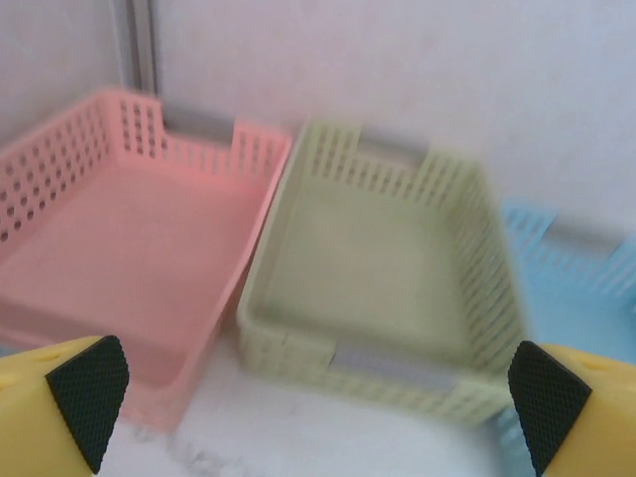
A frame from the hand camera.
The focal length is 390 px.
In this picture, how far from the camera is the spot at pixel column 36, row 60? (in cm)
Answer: Maybe 33.9 cm.
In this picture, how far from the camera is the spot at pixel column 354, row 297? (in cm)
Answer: Maybe 38.2 cm.
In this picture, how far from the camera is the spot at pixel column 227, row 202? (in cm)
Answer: Maybe 44.4 cm.
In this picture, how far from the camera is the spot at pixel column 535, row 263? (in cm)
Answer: Maybe 44.3 cm.
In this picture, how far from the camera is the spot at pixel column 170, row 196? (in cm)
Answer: Maybe 43.1 cm.
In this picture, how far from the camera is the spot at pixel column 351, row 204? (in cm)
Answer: Maybe 47.9 cm.
